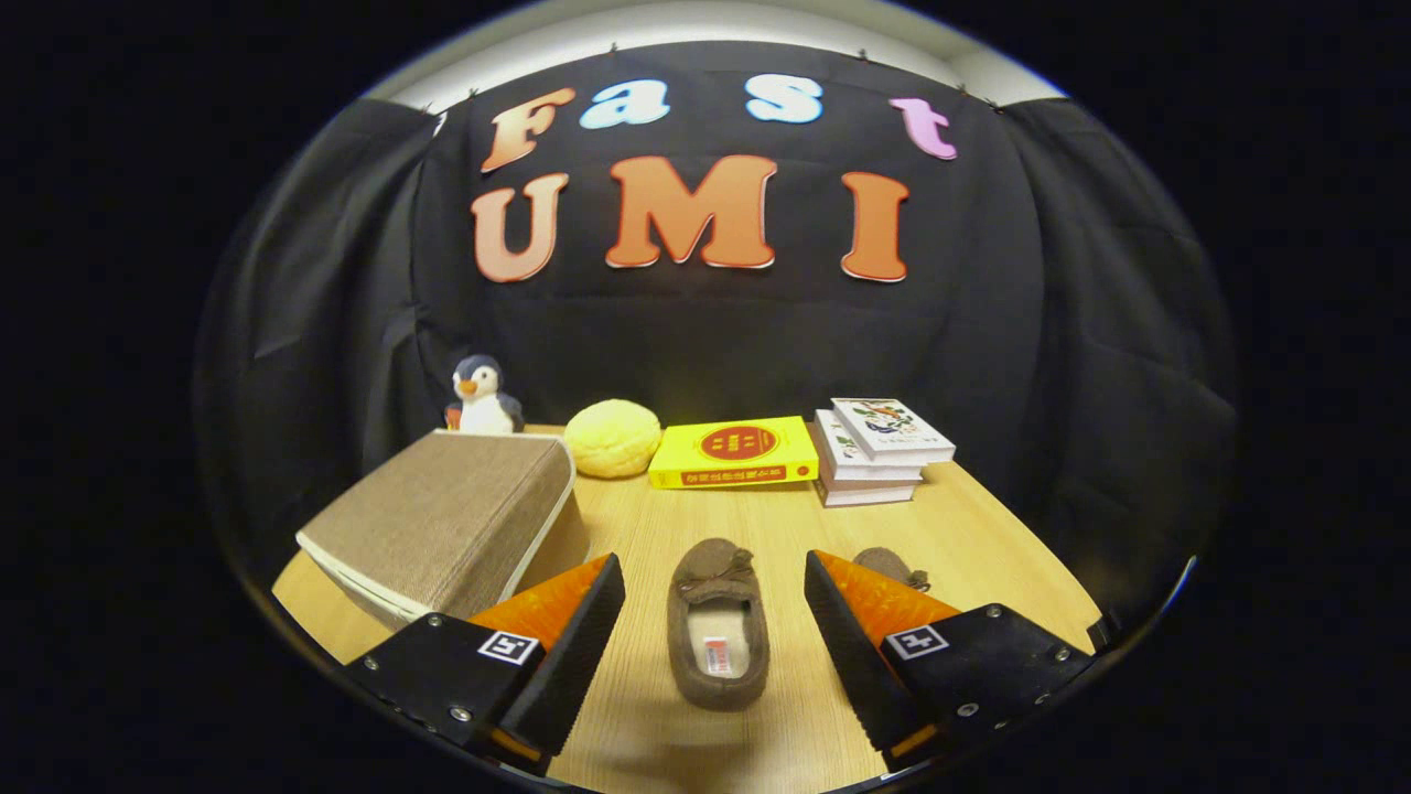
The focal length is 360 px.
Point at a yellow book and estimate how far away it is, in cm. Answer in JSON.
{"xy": [733, 450], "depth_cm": 58.1}
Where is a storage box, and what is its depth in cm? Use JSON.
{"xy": [447, 519], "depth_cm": 20.9}
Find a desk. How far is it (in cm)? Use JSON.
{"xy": [660, 529], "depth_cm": 45.9}
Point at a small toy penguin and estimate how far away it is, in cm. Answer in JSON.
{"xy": [484, 398], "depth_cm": 55.9}
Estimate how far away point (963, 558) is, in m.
0.36
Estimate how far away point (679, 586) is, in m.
0.30
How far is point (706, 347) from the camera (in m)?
0.78
